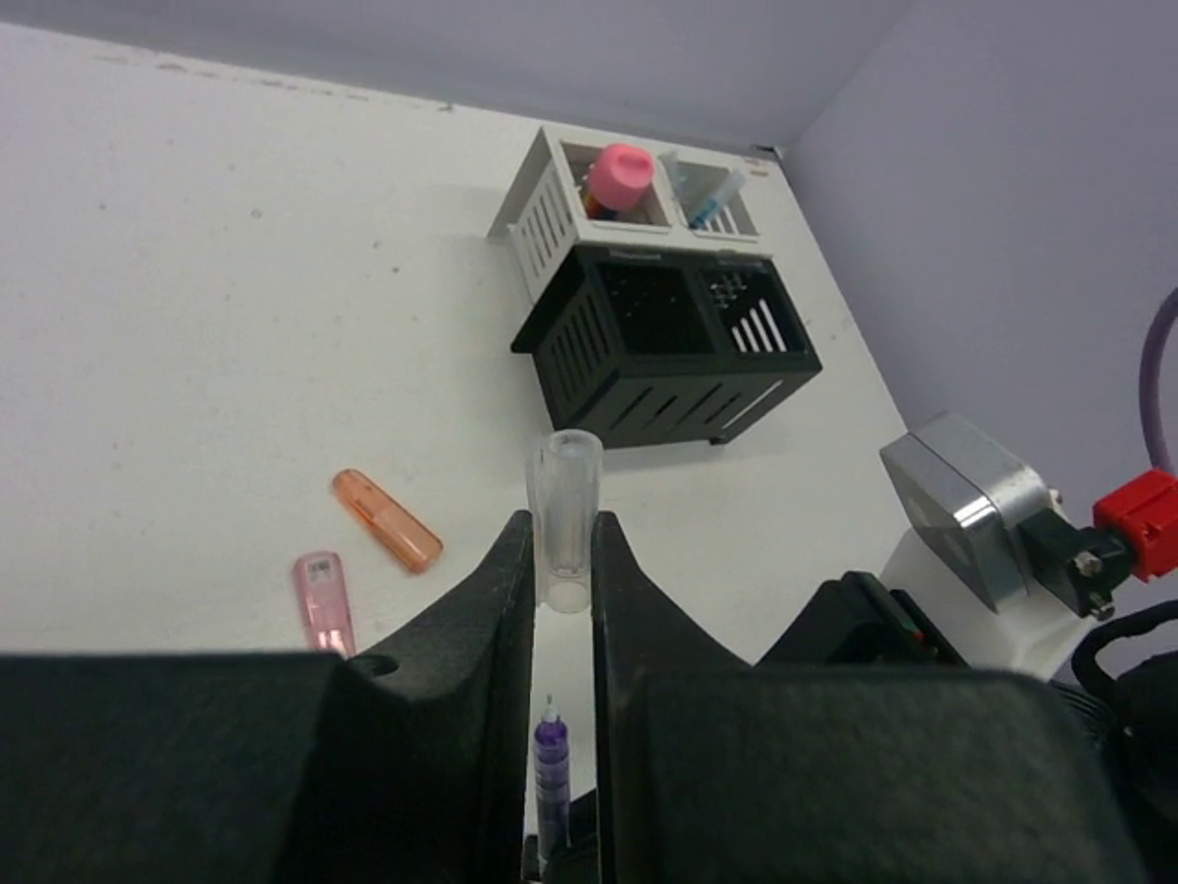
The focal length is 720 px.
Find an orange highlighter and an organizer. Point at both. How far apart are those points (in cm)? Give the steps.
Orange highlighter: at (394, 525), depth ≈ 46.9 cm
Organizer: at (702, 326), depth ≈ 51.9 cm
Difference in the image plane ≈ 25.0 cm
Depth difference = 51.9 - 46.9 = 5.0 cm
Total distance = √(difference in the image plane² + depth difference²) = √(25.0² + 5.0²) = 25.5 cm
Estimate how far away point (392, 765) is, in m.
0.048
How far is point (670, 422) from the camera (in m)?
0.562
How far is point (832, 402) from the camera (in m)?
0.756
